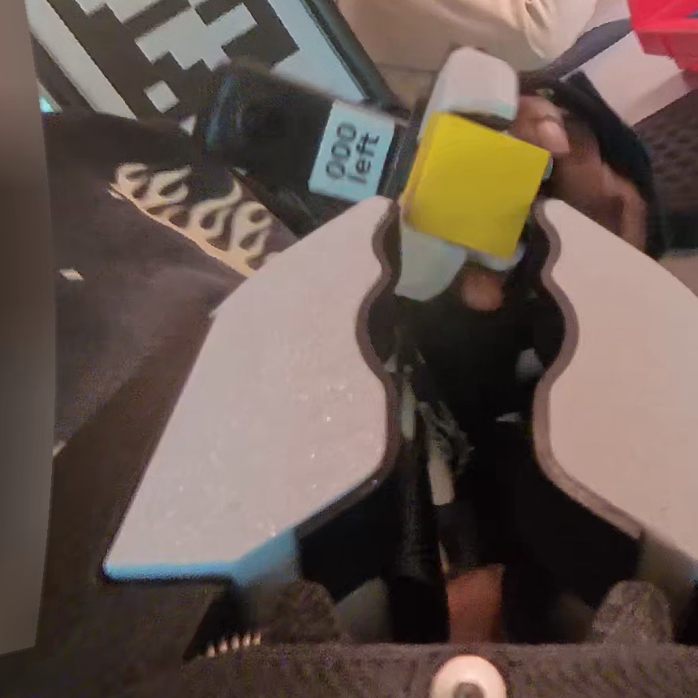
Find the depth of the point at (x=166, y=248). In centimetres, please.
33.0 centimetres
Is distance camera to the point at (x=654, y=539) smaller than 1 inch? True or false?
false
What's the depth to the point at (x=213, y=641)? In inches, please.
2.8 inches
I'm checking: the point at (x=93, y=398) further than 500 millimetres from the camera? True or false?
false
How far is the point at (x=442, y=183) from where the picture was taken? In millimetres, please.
134 millimetres
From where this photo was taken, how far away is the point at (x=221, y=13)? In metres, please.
0.555 metres
